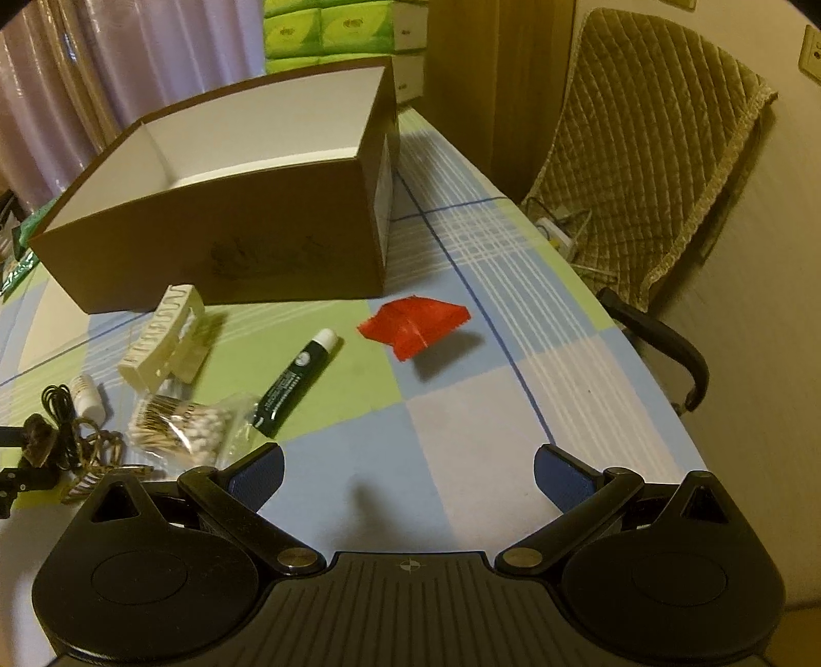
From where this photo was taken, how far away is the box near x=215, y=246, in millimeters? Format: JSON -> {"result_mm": 232}
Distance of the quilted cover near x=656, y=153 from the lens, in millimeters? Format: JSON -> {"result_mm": 490}
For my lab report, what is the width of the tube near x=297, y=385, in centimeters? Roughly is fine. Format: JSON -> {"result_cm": 2}
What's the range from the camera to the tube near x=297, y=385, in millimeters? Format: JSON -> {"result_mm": 233}
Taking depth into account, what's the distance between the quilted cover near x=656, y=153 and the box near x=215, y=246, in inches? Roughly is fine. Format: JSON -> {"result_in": 26}
